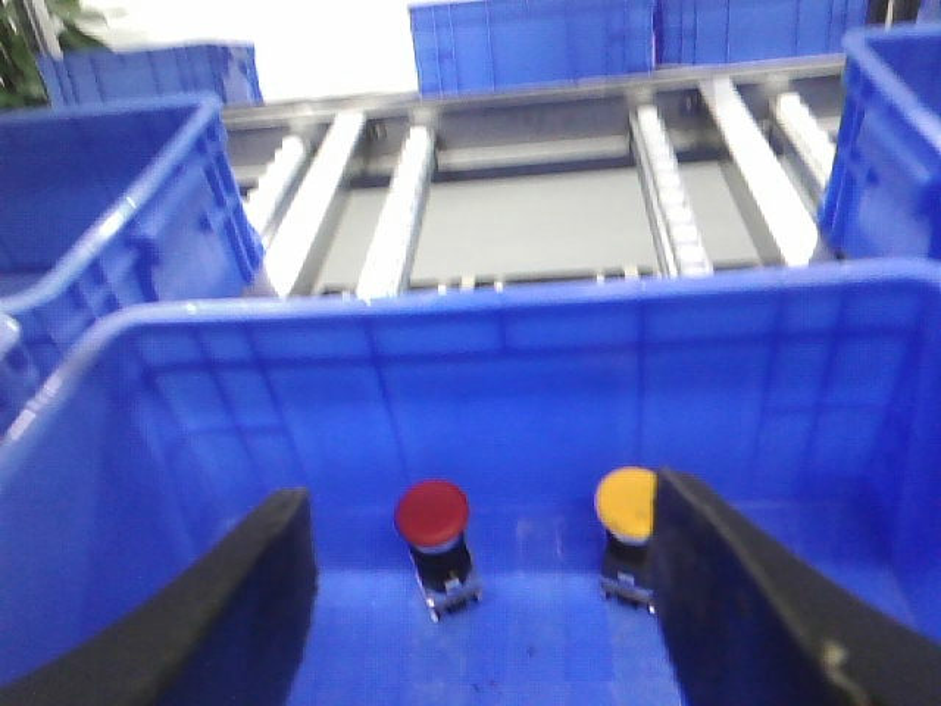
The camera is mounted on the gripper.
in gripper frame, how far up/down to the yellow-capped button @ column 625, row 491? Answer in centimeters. 12.9 down
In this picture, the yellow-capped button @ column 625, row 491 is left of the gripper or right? right
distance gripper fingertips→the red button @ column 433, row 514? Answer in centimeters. 26.2
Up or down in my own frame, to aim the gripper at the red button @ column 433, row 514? down
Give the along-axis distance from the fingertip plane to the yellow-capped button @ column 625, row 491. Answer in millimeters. 214
